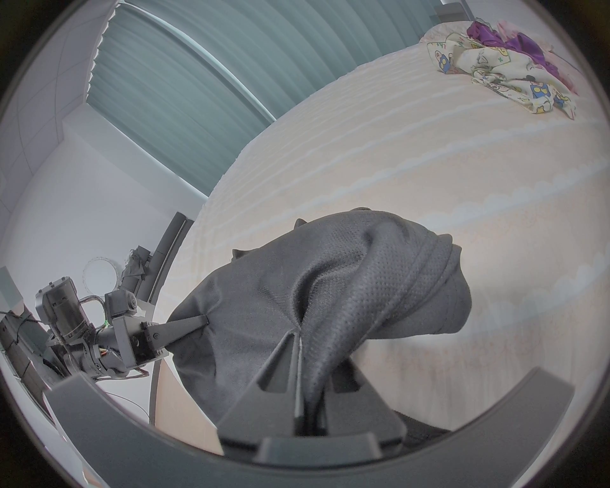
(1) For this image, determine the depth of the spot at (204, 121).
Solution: It's roughly 1.243 meters from the lens.
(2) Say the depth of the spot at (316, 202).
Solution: 0.206 meters from the camera.
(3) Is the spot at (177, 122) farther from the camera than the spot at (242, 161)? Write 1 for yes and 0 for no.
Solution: 1
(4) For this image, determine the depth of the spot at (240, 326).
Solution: I'd estimate 0.144 meters.
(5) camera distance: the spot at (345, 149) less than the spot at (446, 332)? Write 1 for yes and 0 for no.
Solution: 0
